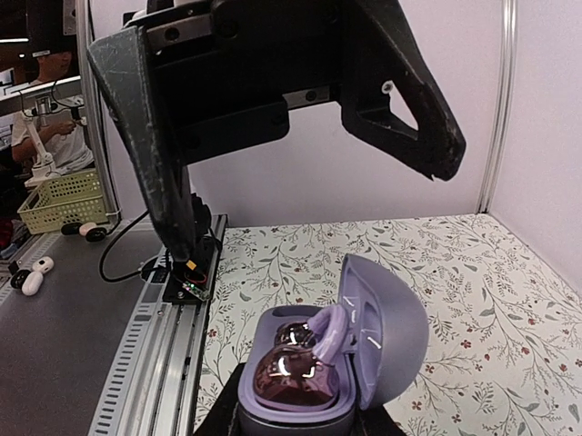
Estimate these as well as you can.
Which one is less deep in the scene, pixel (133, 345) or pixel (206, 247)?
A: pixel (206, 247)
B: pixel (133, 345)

B

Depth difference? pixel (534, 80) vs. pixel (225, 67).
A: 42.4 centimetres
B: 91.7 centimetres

A

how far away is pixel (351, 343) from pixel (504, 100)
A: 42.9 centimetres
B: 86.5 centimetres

B

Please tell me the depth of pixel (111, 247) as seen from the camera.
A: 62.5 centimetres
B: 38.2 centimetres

A

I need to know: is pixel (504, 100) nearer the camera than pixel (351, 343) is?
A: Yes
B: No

B

